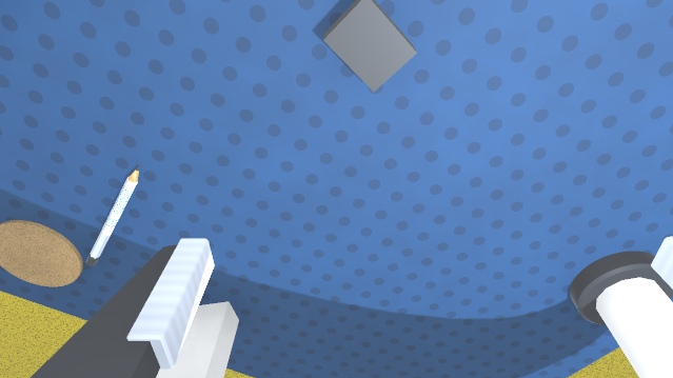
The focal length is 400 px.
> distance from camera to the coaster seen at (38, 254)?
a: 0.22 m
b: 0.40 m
b
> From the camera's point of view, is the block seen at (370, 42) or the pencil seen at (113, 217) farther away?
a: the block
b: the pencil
b
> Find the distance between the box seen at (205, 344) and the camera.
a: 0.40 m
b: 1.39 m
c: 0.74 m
a
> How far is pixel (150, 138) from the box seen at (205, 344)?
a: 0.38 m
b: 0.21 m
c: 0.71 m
b
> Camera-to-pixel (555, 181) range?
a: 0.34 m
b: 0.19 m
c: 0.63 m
a
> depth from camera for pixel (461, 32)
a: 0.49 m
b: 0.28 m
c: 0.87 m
b
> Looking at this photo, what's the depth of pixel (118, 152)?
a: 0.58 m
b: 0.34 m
b
